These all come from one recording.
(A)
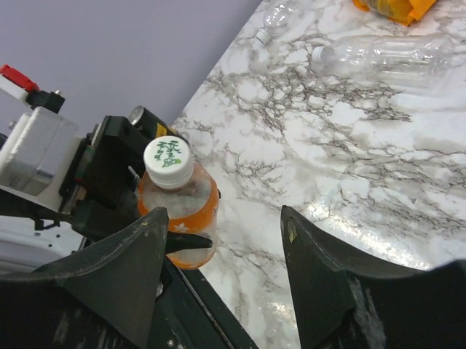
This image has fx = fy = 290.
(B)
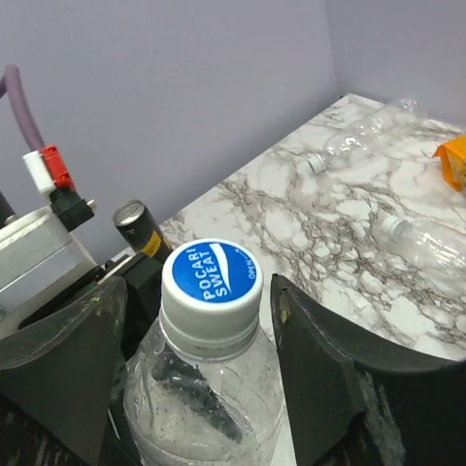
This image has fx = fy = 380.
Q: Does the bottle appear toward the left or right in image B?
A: right
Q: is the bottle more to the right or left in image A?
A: right
